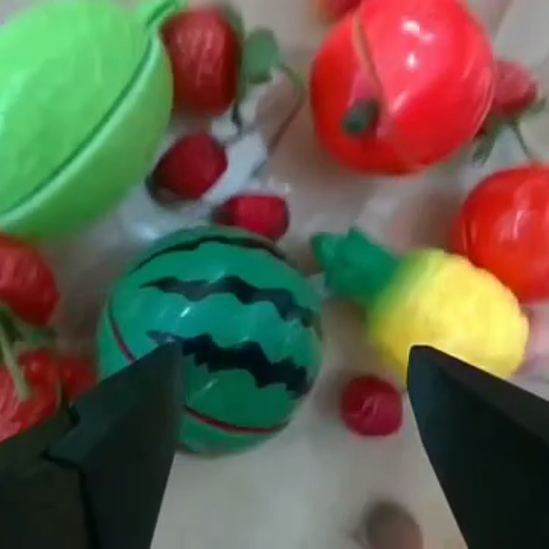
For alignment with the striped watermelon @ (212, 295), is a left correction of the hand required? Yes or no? Yes
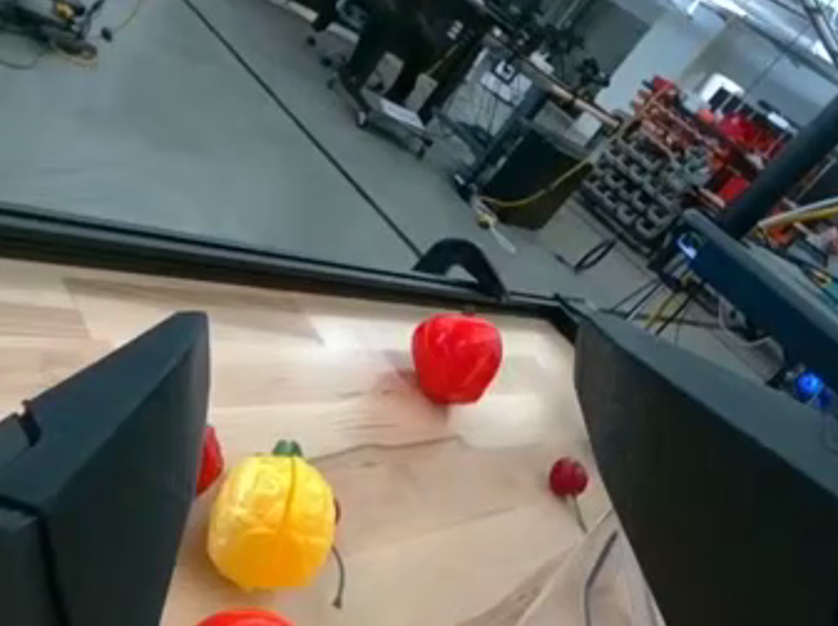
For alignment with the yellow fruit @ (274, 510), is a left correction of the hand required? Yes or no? Yes
